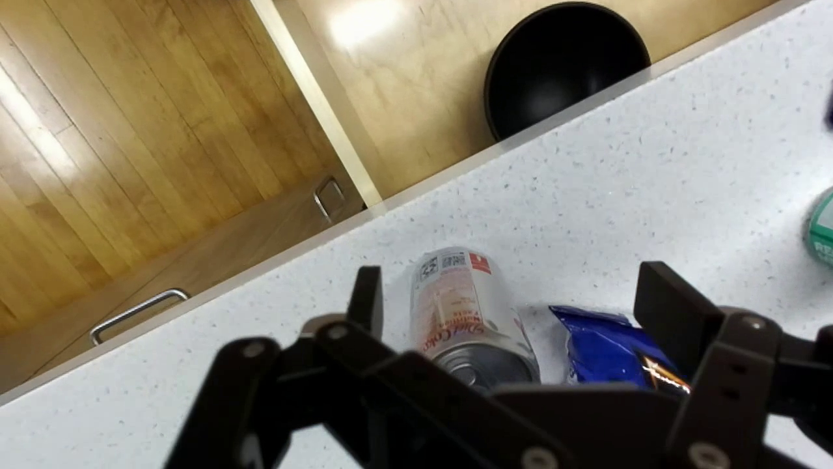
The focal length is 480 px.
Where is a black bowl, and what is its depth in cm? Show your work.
Pixel: (571, 49)
Edges: (484, 93), (627, 21)
Size in the image = √((627 - 484)² + (93 - 21)²) = 160 px
Real size ≈ 10.8 cm
Depth = focal length × real size / size in the image = 480 × 10.8 / 160 = 32.4 cm
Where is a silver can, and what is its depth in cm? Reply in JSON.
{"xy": [466, 327], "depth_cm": 20.0}
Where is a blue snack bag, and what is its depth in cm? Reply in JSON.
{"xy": [614, 354], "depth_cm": 25.7}
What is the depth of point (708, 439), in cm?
7.4
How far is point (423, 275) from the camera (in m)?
0.260
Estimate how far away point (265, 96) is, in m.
1.085
